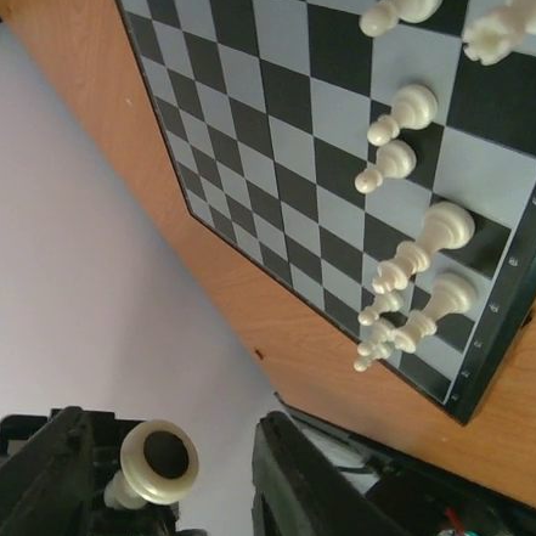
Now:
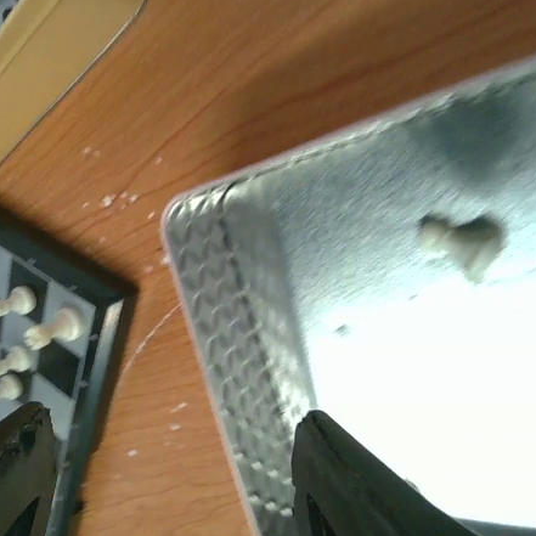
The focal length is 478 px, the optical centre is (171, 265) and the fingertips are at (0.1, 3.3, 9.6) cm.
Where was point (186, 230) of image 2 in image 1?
out of view
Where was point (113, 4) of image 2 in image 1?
out of view
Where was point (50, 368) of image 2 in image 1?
[480, 112]
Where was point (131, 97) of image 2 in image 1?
out of view
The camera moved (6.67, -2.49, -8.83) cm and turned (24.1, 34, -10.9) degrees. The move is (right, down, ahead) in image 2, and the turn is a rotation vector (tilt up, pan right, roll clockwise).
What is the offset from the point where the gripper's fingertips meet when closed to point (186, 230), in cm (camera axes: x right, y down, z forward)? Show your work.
In image 1: out of view, so can't triangulate
Estimated depth ≈ 17.9 cm
Right of the camera = (x − centre x) × depth / focal length = (186 − 171) × 17.9 / 478 = 0.6 cm
Down from the camera = (y − centre y) × depth / focal length = (230 − 265) × 17.9 / 478 = -1.3 cm
Offset = (right, down, depth) − fingertips = (0.6, -1.3, 17.9) − (0.1, 3.3, 9.6) = (0.5, -4.6, 8.3) cm
Between the fingers? no
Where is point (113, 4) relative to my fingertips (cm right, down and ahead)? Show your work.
In image 1: out of view, so can't triangulate
Estimated depth ≈ 19.0 cm
Right of the camera = (x − centre x) × depth / focal length = (113 − 171) × 19.0 / 478 = -2.3 cm
Down from the camera = (y − centre y) × depth / focal length = (4 − 265) × 19.0 / 478 = -10.4 cm
Offset = (right, down, depth) − fingertips = (-2.3, -10.4, 19.0) − (0.1, 3.3, 9.6) = (-2.4, -13.7, 9.4) cm
Between the fingers? no
